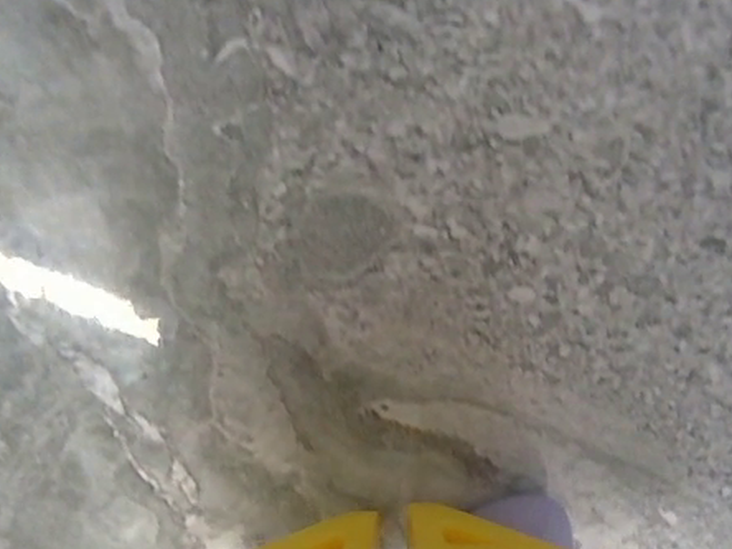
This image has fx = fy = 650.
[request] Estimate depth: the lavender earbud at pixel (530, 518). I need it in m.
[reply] Around 0.089 m
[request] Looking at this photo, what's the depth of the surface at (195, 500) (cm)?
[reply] Around 8.9 cm
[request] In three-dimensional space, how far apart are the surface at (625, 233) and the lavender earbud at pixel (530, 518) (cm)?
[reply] Around 4.2 cm
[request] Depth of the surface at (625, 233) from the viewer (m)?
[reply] Around 0.076 m
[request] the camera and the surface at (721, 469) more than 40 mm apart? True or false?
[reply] True
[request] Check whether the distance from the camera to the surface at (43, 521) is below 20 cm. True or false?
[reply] True
